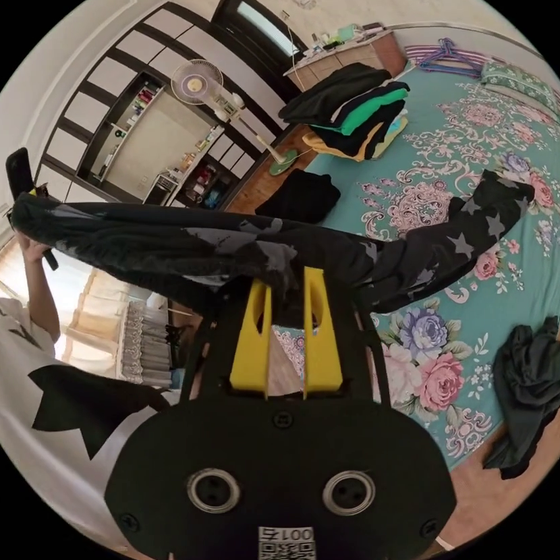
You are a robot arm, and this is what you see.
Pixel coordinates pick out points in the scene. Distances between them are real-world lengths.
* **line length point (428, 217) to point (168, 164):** 346 centimeters
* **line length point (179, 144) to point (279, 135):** 165 centimeters
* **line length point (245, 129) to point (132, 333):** 305 centimeters
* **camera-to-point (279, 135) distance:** 256 centimeters
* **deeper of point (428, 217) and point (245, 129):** point (245, 129)
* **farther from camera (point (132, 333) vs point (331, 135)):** point (132, 333)
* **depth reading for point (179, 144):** 231 centimeters
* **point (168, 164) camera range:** 243 centimeters
